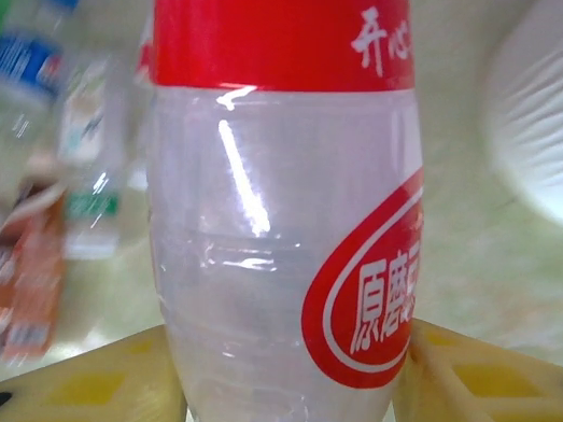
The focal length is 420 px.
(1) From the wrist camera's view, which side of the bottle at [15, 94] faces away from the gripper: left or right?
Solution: left
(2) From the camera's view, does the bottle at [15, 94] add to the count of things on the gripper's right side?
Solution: no
